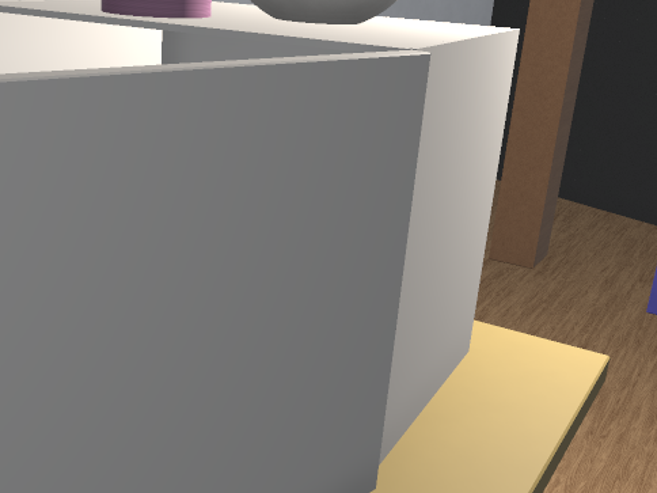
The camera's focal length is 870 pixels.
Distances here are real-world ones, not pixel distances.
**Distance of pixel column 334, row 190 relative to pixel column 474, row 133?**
10.0 inches

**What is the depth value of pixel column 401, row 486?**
25.4 inches

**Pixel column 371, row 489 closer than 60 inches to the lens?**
Yes

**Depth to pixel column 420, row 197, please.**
24.4 inches

